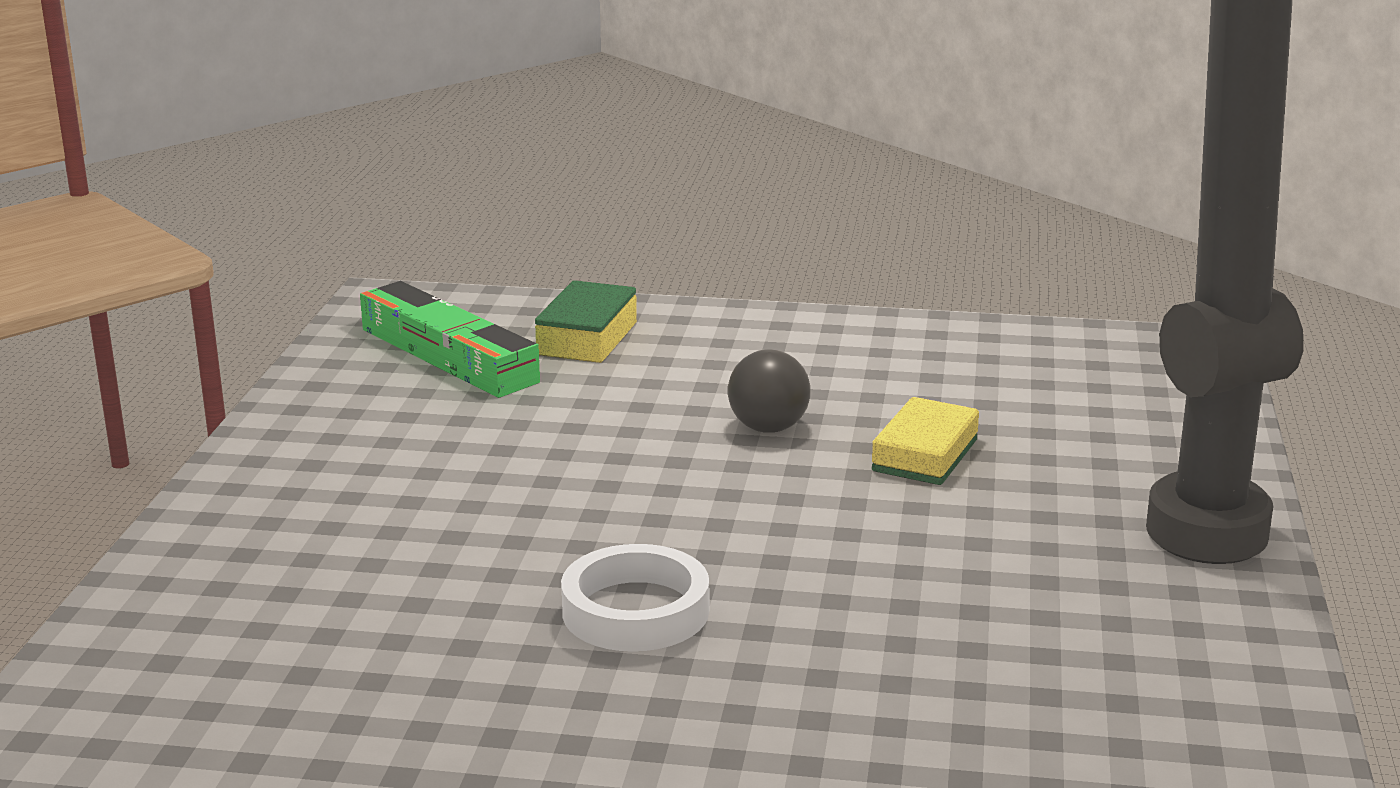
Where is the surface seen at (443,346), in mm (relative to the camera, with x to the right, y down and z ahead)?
(-220, -41, 1628)

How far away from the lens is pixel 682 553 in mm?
1304

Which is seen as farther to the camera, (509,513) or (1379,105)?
(1379,105)

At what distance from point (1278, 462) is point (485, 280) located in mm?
2475

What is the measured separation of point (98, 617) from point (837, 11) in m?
3.54

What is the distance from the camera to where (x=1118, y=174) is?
4.05 m

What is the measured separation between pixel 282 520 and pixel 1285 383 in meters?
2.33

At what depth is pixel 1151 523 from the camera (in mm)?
1359

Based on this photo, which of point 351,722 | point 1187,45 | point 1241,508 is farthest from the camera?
point 1187,45

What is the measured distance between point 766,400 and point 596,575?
25.5 centimetres

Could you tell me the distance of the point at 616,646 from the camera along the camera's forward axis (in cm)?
123.7

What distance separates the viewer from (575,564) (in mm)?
1292

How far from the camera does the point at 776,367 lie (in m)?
1.49

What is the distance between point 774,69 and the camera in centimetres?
480.1

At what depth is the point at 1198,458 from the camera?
52.12 inches

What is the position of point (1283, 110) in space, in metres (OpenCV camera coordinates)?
(0.381, -0.185, 1.237)

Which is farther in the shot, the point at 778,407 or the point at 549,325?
the point at 549,325
